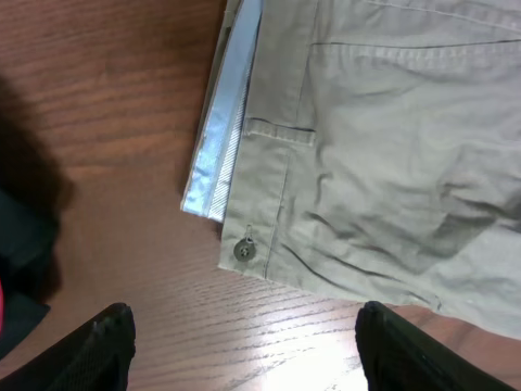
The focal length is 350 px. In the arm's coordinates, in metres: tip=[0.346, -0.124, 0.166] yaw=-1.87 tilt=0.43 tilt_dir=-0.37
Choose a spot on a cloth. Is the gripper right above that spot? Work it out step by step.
Cloth: pixel (409, 201)
Going straight down, the gripper lands at: (238, 234)
Gap right in the image ≈ 0.131 m
Gap up in the image ≈ 0.027 m
Image right, in the arm's axes = (cos(yaw), sin(yaw)) = (cos(-1.87), sin(-1.87)) = (-0.295, -0.956)
Image up, in the arm's axes = (-sin(yaw), cos(yaw)) = (0.956, -0.295)
Move = gap right × image right + gap up × image up = 0.131 × (-0.295, -0.956) + 0.027 × (0.956, -0.295) = (-0.013, -0.133) m
New position = tip + move = (0.346, -0.124) + (-0.013, -0.133) = (0.333, -0.257) m
Distance to move = √((-0.013)² + (-0.133)²) = 0.134 m
Lined up (within 0.02 m)? 0.134 ≥ 0.02, so no
